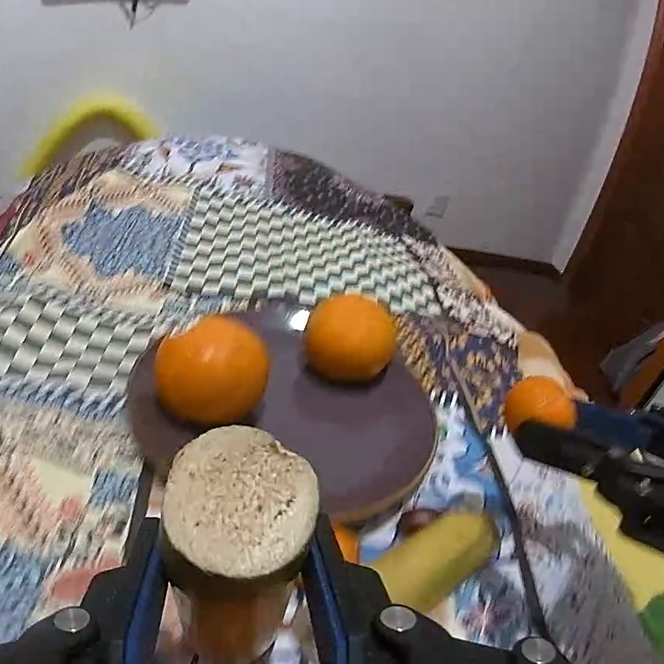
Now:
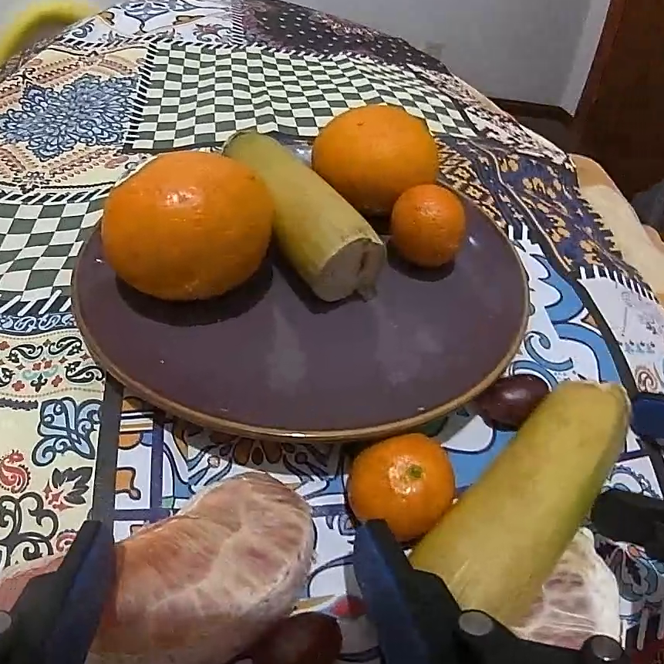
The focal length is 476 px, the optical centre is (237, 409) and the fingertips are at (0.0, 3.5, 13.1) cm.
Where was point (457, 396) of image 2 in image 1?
[372, 505]
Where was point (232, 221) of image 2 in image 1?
[243, 378]
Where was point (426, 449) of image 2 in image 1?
[348, 538]
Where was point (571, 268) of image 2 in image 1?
[484, 429]
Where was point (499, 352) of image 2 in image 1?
[406, 483]
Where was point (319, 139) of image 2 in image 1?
[313, 314]
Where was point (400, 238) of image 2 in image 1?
[354, 400]
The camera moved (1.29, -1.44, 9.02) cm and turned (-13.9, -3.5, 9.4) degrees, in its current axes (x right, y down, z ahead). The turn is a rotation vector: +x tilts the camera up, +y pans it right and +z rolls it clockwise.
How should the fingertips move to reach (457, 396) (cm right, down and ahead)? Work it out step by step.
In image 1: (372, 505)
Lens distortion: too large to triangulate
Estimated depth ≈ 14.0 cm
Right of the camera ≈ 7.0 cm
Down from the camera ≈ -0.4 cm
From the fingertips = (right, down, depth) - fingertips = (7.0, -0.4, 14.0) - (0.0, 3.5, 13.1) = (7.0, -3.9, 0.9) cm
Between the fingers? no
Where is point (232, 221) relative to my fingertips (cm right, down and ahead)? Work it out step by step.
In image 1: (243, 378)
Lens distortion: too large to triangulate
Estimated depth ≈ 16.0 cm
Right of the camera ≈ -0.2 cm
Down from the camera ≈ -6.7 cm
From the fingertips = (right, down, depth) - fingertips = (-0.2, -6.7, 16.0) - (0.0, 3.5, 13.1) = (-0.2, -10.2, 2.9) cm
Between the fingers? no
